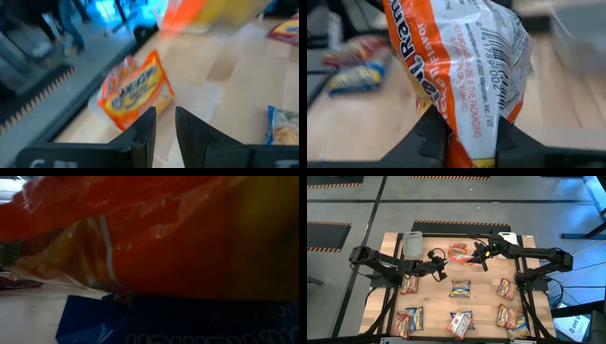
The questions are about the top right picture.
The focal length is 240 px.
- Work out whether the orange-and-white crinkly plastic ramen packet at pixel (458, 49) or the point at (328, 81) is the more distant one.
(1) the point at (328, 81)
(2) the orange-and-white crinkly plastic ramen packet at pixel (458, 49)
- 1
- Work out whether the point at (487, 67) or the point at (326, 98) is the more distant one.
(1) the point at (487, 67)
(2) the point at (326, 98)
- 2
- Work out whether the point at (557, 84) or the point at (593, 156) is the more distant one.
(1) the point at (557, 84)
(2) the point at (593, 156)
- 1
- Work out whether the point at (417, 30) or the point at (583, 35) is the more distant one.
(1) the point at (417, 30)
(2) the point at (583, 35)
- 2
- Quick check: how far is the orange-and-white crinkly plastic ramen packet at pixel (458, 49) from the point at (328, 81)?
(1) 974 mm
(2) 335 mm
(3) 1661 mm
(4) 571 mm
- 4
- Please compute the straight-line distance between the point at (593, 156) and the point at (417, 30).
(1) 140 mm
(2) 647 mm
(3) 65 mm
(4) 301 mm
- 3
